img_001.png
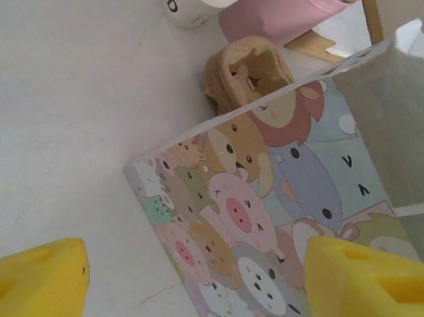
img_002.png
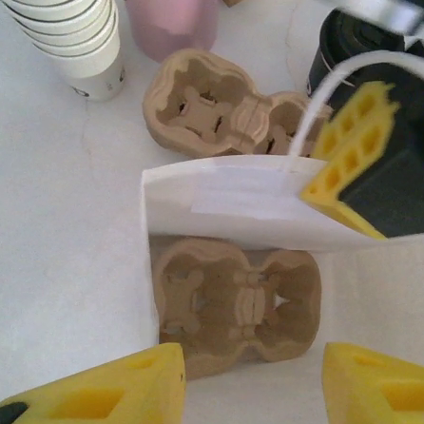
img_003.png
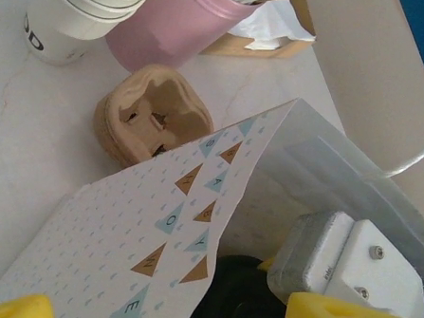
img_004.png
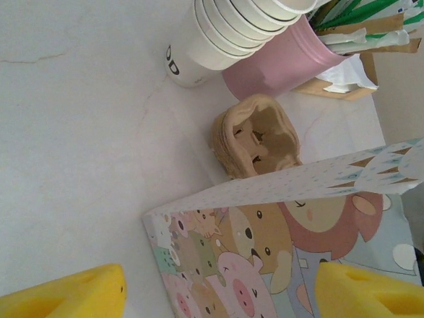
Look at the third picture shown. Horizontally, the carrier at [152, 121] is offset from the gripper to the left.
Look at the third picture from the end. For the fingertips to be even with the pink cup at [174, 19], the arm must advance thirty-seven centimetres.
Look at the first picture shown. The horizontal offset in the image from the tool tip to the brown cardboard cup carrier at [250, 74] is seven centimetres to the right.
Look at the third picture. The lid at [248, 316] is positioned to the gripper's right.
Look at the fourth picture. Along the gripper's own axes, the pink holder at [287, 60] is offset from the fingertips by eight centimetres to the right, five centimetres up and thirty centimetres forward.
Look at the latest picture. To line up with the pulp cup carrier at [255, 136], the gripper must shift right.
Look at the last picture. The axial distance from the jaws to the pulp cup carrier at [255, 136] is thirty centimetres.
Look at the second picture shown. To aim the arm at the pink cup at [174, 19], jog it eight centimetres to the left and nine centimetres up.
